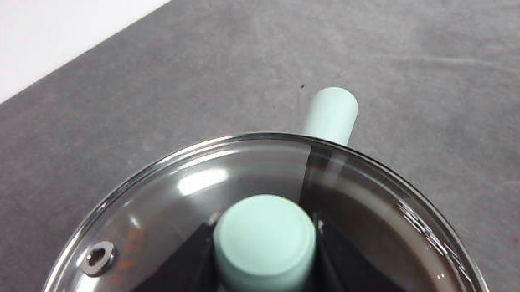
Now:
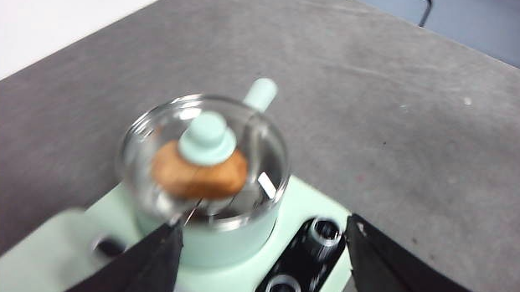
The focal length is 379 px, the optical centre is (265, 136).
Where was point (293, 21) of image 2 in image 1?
[335, 11]
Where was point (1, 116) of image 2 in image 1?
out of view
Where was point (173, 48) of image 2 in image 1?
[178, 68]
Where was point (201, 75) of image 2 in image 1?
[220, 100]
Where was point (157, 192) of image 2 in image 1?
out of view
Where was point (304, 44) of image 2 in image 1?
[358, 38]
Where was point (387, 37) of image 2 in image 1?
[470, 13]
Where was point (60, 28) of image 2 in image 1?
[17, 61]
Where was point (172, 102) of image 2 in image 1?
[164, 160]
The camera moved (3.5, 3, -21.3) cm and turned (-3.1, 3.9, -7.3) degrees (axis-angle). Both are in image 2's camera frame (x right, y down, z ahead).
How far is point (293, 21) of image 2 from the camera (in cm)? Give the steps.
In image 1: (335, 11)
Lens distortion: small
Without the rotation = (335, 11) rotated by (3.1, -3.9, 7.3) degrees = (326, -2)
Disparity in x = 326 - 293 = 33 px
Pixels from centre = 326 - 265 = 61 px
Depth = (focal length * move right - pixels from centre * move ahead) / disparity = (379 * 3.5 - 61 * (-21.3)) / 33 = (1326.5 - (-1299.3)) / 33 = 2625.8 / 33 = 79.6 cm
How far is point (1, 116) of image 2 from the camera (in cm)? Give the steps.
In image 1: out of view, so can't triangulate
Depth by eye: about 53.8 cm
